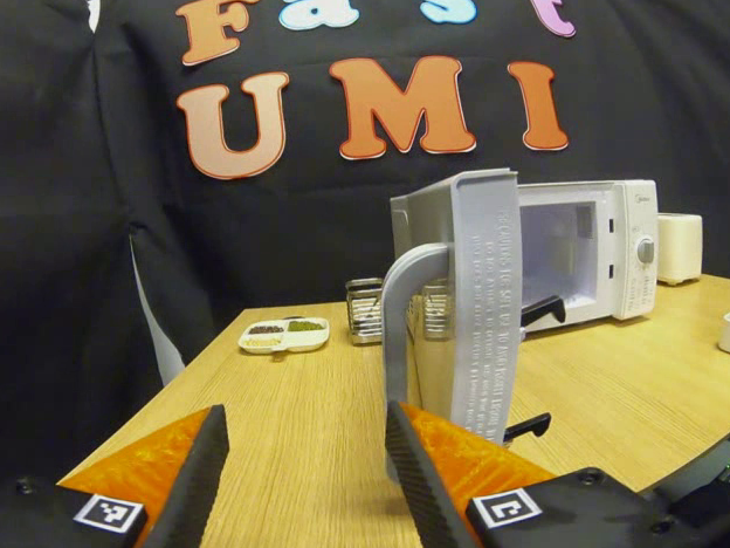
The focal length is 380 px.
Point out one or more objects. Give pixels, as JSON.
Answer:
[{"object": "handle", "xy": [393, 324]}]

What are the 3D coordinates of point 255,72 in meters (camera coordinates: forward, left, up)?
(0.845, 0.275, 0.622)

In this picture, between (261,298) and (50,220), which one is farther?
(261,298)

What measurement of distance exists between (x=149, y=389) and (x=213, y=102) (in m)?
0.979

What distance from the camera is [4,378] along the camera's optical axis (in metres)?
0.432

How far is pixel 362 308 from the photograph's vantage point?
0.646 metres

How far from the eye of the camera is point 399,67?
86.1cm

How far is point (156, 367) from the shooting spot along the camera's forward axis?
0.995 metres

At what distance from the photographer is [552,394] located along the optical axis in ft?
1.235

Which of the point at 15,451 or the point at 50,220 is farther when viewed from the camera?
the point at 50,220

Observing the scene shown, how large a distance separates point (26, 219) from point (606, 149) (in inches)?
59.38

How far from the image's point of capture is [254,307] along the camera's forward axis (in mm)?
1032

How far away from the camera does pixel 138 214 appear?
0.912 meters

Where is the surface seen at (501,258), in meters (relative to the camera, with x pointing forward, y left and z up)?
(0.166, -0.064, 0.007)

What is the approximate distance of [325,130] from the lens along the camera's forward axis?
89.5cm

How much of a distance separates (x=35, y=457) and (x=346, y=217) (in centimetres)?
100.8

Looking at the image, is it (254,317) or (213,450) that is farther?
(254,317)

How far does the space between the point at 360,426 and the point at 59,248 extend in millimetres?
739
